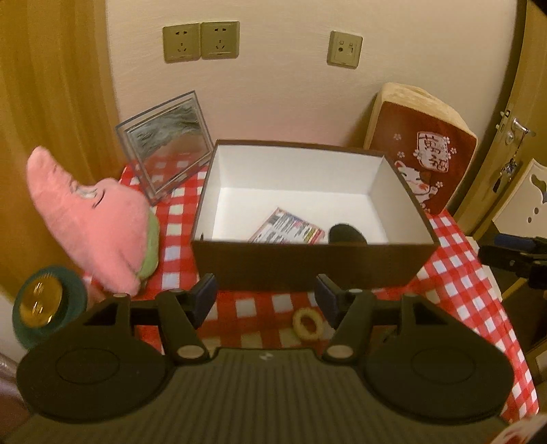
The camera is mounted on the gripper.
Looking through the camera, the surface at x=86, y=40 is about 0.30 m away.
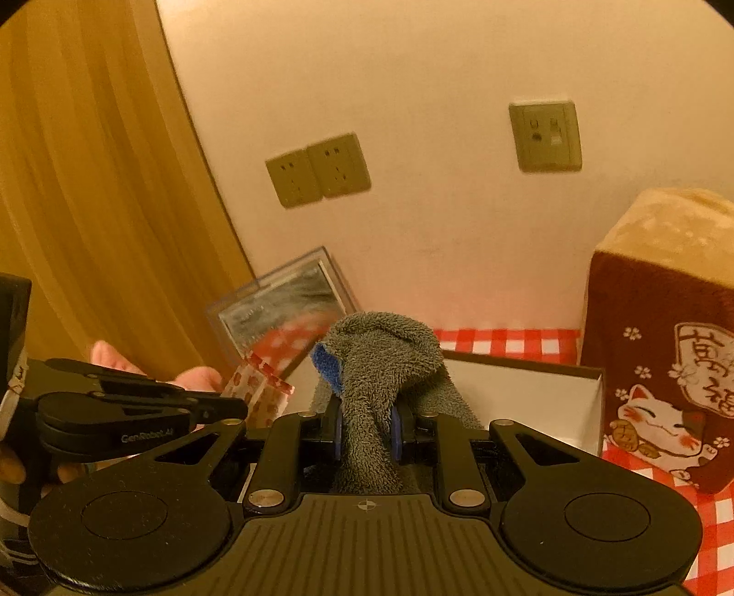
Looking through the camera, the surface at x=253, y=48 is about 0.39 m away.
